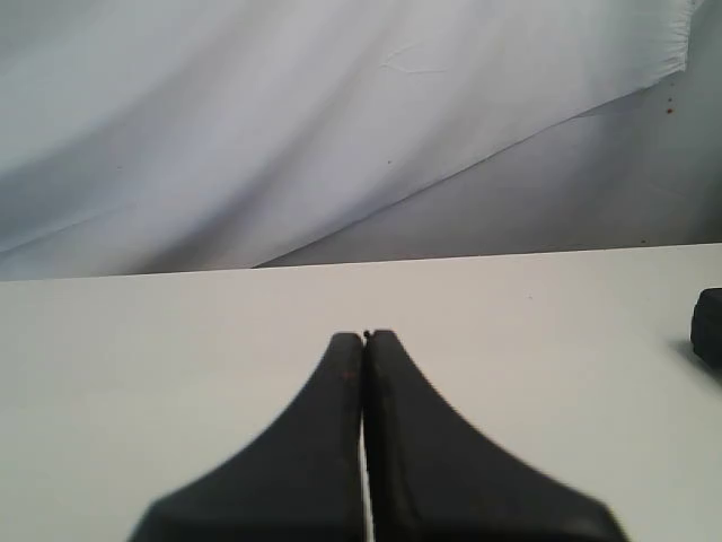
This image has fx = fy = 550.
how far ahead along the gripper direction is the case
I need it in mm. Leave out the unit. 309
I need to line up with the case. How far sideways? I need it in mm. right: 287
